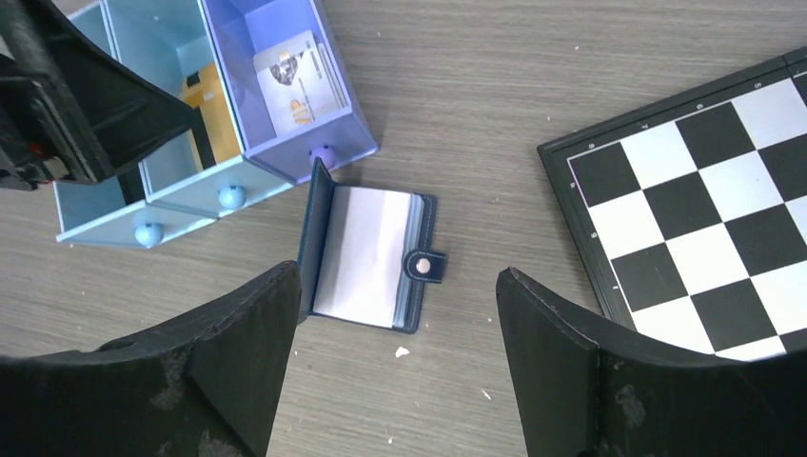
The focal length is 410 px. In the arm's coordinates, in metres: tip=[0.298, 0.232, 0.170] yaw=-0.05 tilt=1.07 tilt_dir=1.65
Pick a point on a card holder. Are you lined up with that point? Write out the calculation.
Card holder: pixel (424, 261)
Where the gripper would land if it went straight down: (449, 288)
Offset right in the image ≈ -0.012 m
Offset up in the image ≈ 0.017 m
Image right, in the arm's axes = (cos(yaw), sin(yaw)) = (cos(-0.05), sin(-0.05)) = (0.999, -0.050)
Image up, in the arm's axes = (-sin(yaw), cos(yaw)) = (0.050, 0.999)
Move = offset right × image right + offset up × image up = -0.012 × (0.999, -0.050) + 0.017 × (0.050, 0.999) = (-0.011, 0.018) m
Target = tip + move = (0.298, 0.232) + (-0.011, 0.018) = (0.287, 0.250) m
Length of the move = √((-0.011)² + 0.018²) = 0.021 m
Lined up (within 0.02 m)? 0.021 ≥ 0.02, so no
